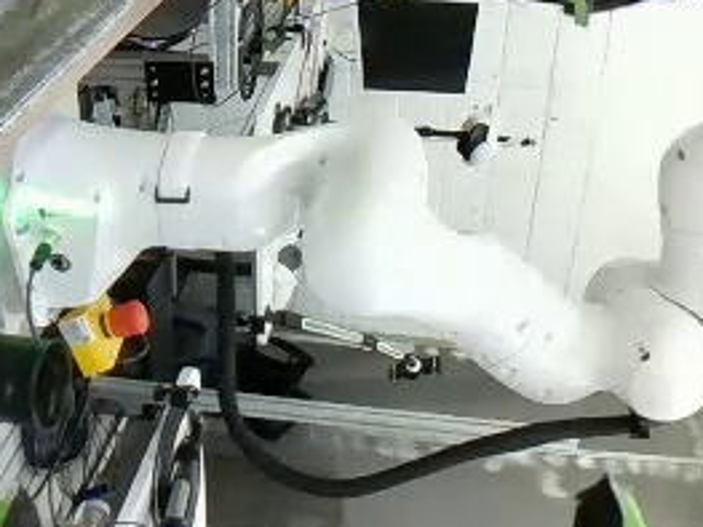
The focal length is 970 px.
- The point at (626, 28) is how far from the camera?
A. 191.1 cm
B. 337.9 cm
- B
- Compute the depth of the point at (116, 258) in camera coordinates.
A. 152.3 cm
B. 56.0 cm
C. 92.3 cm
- C
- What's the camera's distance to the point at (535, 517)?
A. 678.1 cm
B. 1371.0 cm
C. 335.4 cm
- C
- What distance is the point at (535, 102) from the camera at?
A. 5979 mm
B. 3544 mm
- B
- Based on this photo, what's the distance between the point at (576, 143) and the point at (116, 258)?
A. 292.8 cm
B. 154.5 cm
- A
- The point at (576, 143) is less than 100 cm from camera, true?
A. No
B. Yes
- A
